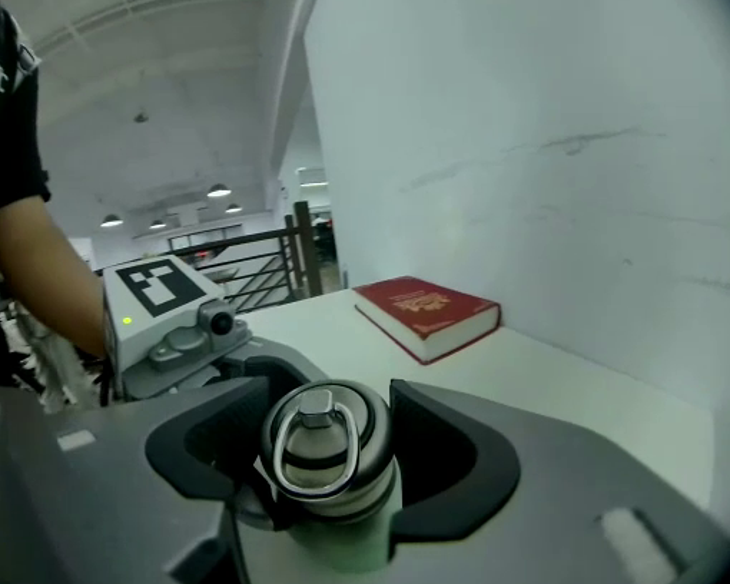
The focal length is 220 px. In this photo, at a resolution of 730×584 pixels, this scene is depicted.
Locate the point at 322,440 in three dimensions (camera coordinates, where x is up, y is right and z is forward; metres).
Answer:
(-0.049, -0.013, 0.063)

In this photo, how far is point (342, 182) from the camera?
0.814 m

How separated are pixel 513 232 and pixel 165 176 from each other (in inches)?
226.14

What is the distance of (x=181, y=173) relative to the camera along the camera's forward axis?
322.6 cm

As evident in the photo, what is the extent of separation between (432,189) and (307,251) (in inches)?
70.08

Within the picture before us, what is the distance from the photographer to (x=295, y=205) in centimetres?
192.4

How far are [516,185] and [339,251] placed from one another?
2.741ft

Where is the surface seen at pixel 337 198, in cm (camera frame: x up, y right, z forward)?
(42.3, -11.9, 91.2)

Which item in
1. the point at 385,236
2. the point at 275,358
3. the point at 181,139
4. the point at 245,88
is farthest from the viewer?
the point at 181,139

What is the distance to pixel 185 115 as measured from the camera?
84.15 inches

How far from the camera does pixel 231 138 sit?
123.87 inches

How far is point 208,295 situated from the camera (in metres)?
0.141

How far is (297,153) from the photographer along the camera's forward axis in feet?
11.893

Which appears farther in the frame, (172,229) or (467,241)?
(172,229)

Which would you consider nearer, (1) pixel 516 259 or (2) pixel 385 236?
(1) pixel 516 259

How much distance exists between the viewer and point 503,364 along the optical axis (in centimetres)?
27.9

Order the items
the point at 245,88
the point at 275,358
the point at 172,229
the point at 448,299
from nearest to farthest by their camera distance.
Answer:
the point at 275,358 → the point at 448,299 → the point at 245,88 → the point at 172,229

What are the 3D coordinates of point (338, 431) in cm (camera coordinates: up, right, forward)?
(-4.8, -0.8, 6.7)

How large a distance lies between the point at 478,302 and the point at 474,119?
0.317 meters

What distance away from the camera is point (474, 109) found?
28.5cm

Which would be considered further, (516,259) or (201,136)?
(201,136)

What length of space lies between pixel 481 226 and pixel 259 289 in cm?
252.8

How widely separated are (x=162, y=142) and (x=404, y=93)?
4775mm
